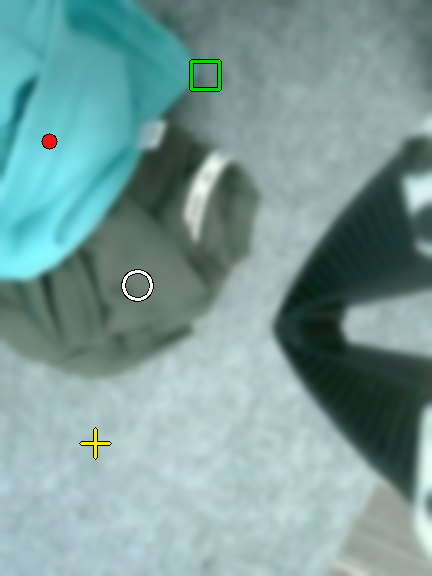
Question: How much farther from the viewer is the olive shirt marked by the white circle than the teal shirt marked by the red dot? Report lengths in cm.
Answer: 3

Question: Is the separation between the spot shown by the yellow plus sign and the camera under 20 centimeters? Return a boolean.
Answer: False

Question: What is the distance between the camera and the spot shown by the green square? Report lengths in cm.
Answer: 23

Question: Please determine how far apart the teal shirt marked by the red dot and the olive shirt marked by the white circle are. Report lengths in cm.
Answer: 7

